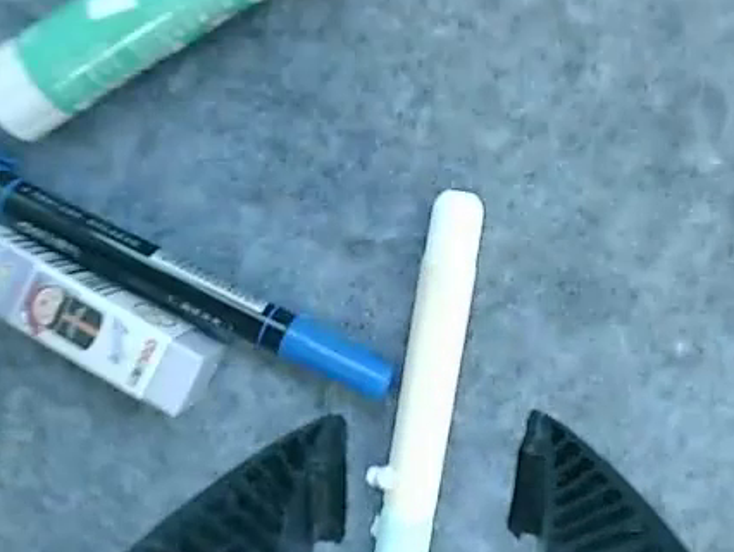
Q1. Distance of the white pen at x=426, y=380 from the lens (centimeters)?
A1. About 16.8 centimeters.

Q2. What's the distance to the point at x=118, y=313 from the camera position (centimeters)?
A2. About 17.2 centimeters.

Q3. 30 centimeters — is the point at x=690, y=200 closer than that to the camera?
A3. Yep.

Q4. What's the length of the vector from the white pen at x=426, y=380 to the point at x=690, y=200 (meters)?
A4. About 0.069 meters.

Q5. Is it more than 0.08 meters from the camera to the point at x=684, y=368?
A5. Yep.

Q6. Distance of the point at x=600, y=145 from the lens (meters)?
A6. About 0.169 meters.

